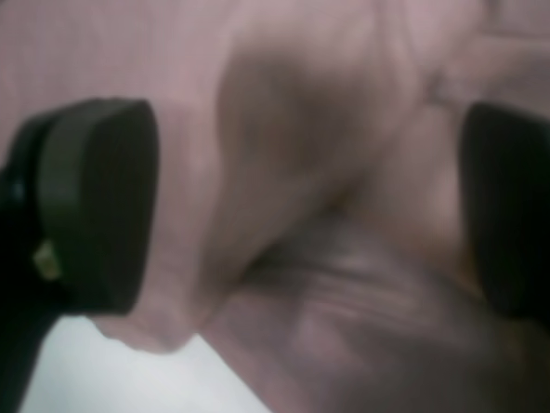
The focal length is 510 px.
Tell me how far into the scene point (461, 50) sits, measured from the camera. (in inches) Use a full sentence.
In camera coordinates, point (461, 50) has a depth of 4.6 in.
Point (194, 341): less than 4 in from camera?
No
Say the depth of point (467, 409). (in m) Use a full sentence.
Point (467, 409) sits 0.120 m from the camera.
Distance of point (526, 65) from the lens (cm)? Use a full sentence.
From the viewpoint of this photo, point (526, 65) is 12.5 cm away.
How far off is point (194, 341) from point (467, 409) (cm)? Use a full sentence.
The distance of point (467, 409) from point (194, 341) is about 9.5 cm.
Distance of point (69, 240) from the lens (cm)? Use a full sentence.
Point (69, 240) sits 7.7 cm from the camera.
